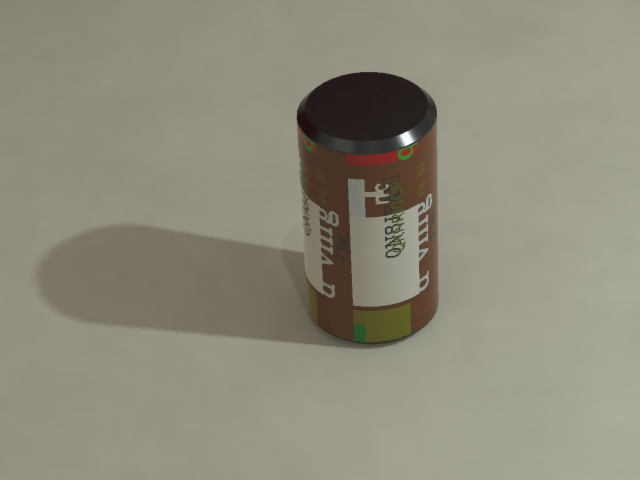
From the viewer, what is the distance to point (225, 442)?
1.048 meters

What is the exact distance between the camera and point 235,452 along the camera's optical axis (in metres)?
1.042

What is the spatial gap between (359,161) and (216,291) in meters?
0.145

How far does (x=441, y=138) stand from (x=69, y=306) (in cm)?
23.8

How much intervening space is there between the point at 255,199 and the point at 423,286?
0.147m

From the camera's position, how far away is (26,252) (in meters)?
1.170

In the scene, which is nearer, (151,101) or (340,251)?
(340,251)

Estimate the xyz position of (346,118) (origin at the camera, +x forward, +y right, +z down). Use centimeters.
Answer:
(104.1, 1.2, -5.7)

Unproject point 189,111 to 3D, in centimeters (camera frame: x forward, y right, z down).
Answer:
(126.8, -7.4, -7.3)

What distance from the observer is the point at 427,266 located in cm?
108.3

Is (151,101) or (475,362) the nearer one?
(475,362)

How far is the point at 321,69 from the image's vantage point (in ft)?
4.256

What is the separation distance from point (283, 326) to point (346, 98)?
129 millimetres

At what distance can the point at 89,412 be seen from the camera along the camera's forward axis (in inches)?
42.07

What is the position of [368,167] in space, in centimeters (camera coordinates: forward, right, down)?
(103.0, 2.2, -3.3)

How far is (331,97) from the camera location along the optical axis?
1.055 metres

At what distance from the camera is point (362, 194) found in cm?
103.9

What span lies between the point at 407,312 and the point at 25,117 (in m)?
0.297

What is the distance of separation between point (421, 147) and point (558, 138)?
0.214 metres

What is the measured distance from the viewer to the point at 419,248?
3.512 feet
